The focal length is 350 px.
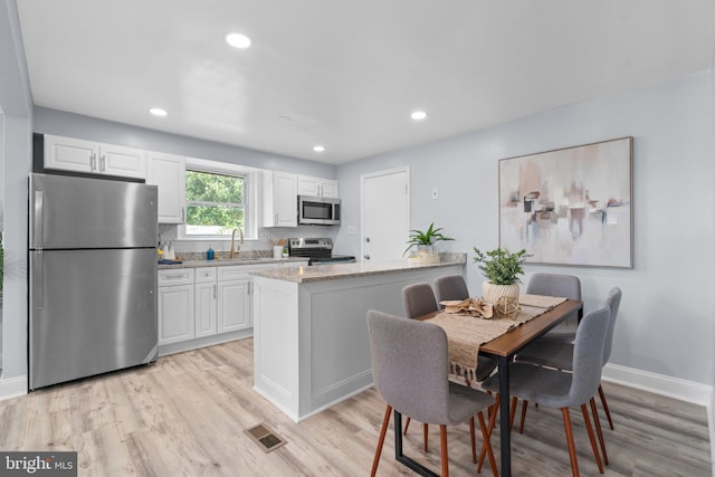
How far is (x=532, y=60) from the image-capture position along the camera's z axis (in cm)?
232

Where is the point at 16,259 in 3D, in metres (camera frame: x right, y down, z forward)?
(-2.60, 0.16, 2.63)

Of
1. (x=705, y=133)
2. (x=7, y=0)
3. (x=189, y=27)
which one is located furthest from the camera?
(x=705, y=133)

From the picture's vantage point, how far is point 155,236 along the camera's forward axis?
10.5 feet

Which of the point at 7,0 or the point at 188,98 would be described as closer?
the point at 7,0

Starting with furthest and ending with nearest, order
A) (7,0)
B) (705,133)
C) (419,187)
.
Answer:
(419,187) → (705,133) → (7,0)

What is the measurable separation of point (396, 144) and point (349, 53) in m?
2.20

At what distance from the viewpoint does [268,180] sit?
184 inches

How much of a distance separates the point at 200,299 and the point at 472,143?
3.39 m

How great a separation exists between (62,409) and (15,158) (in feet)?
6.22

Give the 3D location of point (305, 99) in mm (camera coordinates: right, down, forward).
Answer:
(-449, -1197, 2986)

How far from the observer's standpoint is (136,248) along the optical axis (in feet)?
10.2

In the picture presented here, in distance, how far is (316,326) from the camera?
2.35 m

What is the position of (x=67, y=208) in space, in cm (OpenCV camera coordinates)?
(-232, -24, 277)

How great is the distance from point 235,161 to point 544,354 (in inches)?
156

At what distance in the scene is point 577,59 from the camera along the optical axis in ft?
7.57

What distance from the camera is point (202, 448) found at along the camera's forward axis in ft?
6.43

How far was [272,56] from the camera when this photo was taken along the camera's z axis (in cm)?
227

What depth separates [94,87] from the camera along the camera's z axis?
106 inches

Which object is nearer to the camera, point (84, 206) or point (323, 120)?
point (84, 206)

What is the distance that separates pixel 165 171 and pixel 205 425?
2.69 metres

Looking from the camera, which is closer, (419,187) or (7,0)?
(7,0)

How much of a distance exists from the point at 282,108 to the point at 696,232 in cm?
343
